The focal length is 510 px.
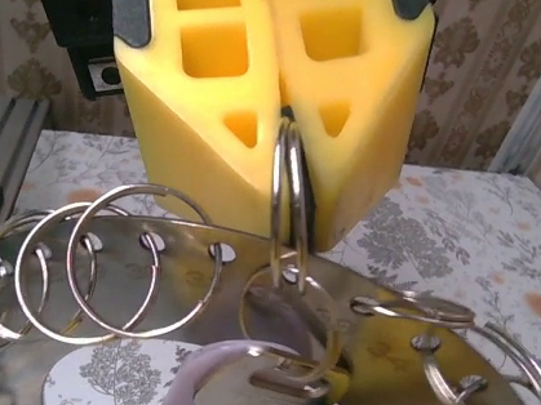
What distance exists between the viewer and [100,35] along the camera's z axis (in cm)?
13.3

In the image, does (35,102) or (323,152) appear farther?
(35,102)

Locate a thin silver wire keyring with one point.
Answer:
(291, 182)

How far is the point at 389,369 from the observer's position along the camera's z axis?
0.09 meters

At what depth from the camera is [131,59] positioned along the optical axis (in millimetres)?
78

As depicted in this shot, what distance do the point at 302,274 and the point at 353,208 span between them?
0.043 ft

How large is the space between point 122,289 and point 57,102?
67.3cm

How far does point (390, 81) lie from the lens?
0.255 feet

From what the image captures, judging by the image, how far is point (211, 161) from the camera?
75 millimetres

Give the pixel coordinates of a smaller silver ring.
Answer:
[248,310]

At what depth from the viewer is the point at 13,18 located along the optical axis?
2.016 ft

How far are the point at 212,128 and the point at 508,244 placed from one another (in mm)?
634

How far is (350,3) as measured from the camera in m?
0.08

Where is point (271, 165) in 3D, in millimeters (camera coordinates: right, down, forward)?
(0, -5, 71)

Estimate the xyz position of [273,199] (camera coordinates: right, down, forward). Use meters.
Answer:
(0.000, 0.000, 0.070)

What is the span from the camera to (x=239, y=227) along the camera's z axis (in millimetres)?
79

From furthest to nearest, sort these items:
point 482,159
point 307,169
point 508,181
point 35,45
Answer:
point 482,159, point 508,181, point 35,45, point 307,169

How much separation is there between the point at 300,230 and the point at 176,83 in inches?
1.14

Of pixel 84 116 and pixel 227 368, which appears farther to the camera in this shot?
pixel 84 116
